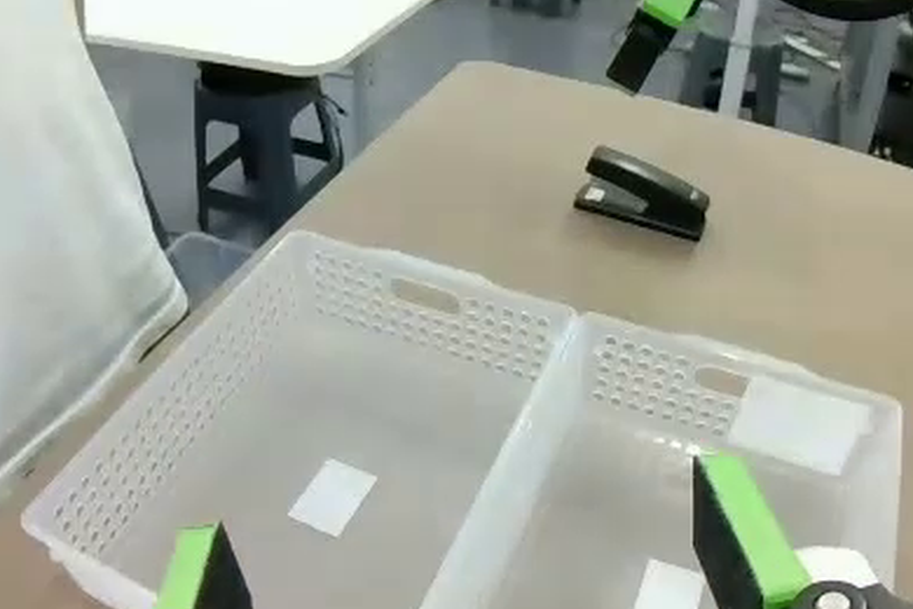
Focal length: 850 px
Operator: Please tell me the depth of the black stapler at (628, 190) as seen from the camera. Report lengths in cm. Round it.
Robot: 73 centimeters, roughly.
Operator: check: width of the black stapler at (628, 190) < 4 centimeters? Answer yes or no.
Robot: No.
